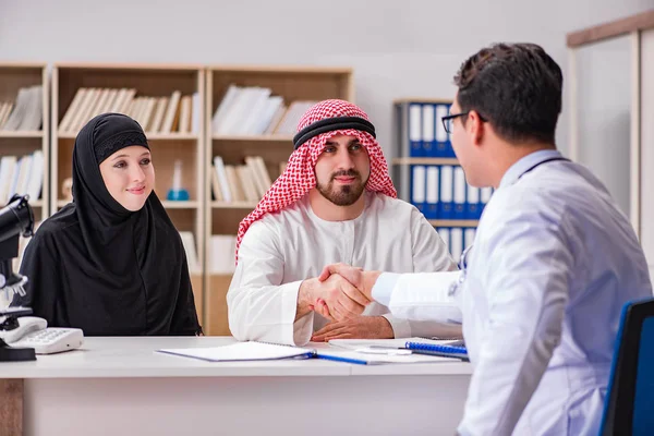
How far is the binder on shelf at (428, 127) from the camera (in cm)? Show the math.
Edge pixels: (428, 104), (427, 156)
True size: about 36.5 cm
Size in pixels = sqrt((428 - 427)^2 + (156 - 104)^2) = 52 px
Focal length: about 860 px
Distance = focal length * true size / size in pixels = 860 * 36.5 / 52 = 603.7 cm
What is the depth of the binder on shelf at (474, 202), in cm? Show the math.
Edge pixels: (475, 187), (473, 219)
True size: about 22.4 cm
Size in pixels = sqrt((475 - 473)^2 + (219 - 187)^2) = 32 px
Distance = focal length * true size / size in pixels = 860 * 22.4 / 32 = 602.0 cm
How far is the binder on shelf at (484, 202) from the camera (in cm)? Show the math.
Edge pixels: (492, 187), (480, 215)
True size: about 21.3 cm
Size in pixels = sqrt((492 - 480)^2 + (215 - 187)^2) = 30 px
Distance = focal length * true size / size in pixels = 860 * 21.3 / 30 = 610.6 cm
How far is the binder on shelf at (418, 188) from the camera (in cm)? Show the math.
Edge pixels: (421, 165), (420, 210)
True size: about 31.4 cm
Size in pixels = sqrt((421 - 420)^2 + (210 - 165)^2) = 45 px
Distance = focal length * true size / size in pixels = 860 * 31.4 / 45 = 600.1 cm
